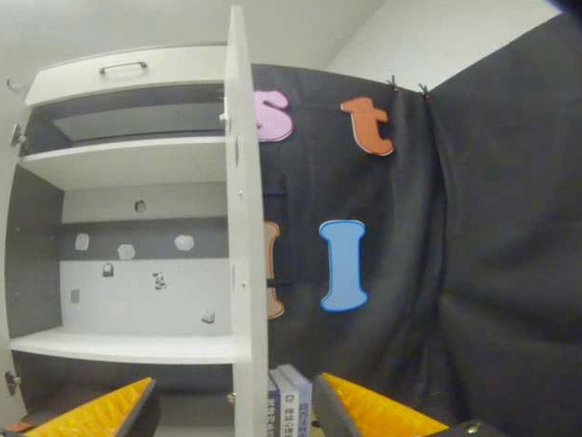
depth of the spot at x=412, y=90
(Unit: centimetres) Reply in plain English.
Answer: The distance between the lens and the spot at x=412, y=90 is 121.5 centimetres.
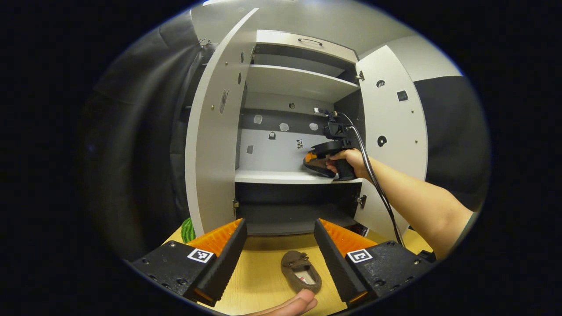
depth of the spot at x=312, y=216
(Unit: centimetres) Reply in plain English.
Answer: The distance between the lens and the spot at x=312, y=216 is 50.9 centimetres.
